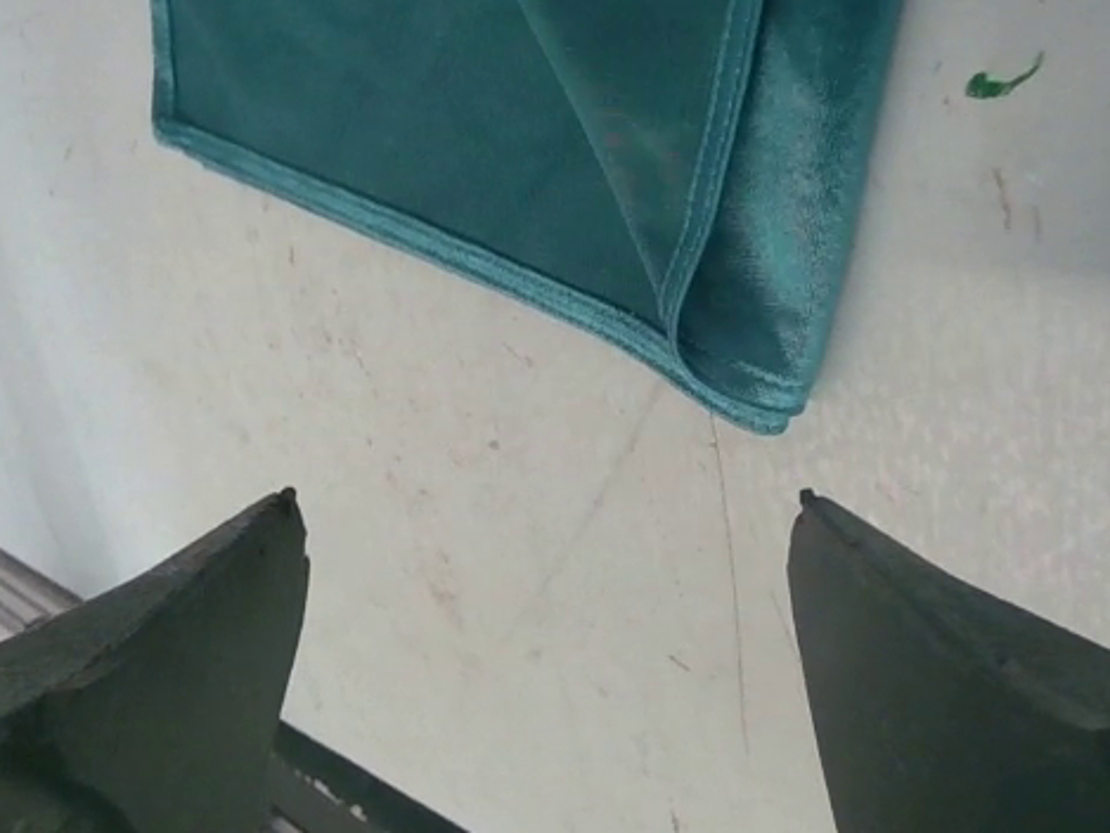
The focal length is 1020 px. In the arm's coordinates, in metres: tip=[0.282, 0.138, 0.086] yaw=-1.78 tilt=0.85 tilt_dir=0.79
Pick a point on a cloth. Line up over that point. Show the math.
Cloth: pixel (521, 36)
Going straight down, the gripper lands at: (787, 372)
Gap right in the image ≈ -0.076 m
Gap up in the image ≈ 0.052 m
Image right, in the arm's axes = (cos(yaw), sin(yaw)) = (cos(-1.78), sin(-1.78)) = (-0.208, -0.978)
Image up, in the arm's axes = (-sin(yaw), cos(yaw)) = (0.978, -0.208)
Move = gap right × image right + gap up × image up = -0.076 × (-0.208, -0.978) + 0.052 × (0.978, -0.208) = (0.067, 0.064) m
New position = tip + move = (0.282, 0.138) + (0.067, 0.064) = (0.349, 0.202) m
Length of the move = √(0.067² + 0.064²) = 0.093 m
Already lined up (within 0.02 m)? 0.093 ≥ 0.02, so no
